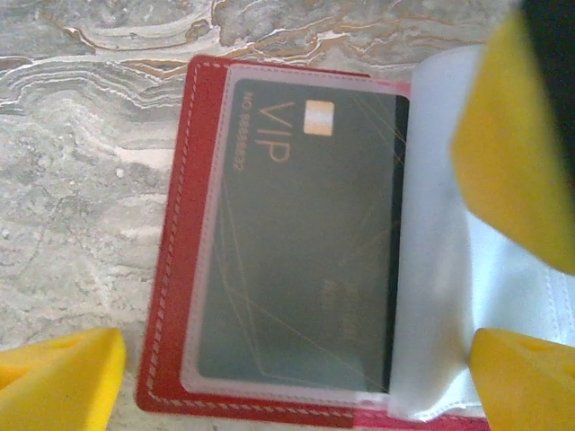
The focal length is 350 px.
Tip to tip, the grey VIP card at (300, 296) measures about 9.2 cm.
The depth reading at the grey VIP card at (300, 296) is 10.2 cm.
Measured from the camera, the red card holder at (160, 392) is 9.5 cm away.
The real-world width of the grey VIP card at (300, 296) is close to 5.4 cm.
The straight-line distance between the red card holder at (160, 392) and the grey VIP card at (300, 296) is 4.6 cm.
